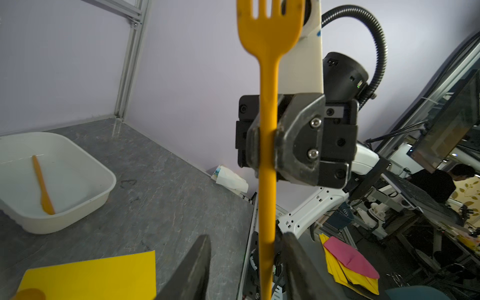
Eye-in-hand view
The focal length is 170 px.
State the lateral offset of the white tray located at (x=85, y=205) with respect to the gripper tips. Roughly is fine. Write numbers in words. Left thirty-three centimetres.
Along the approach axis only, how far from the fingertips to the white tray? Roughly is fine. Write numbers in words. Twenty-one centimetres.
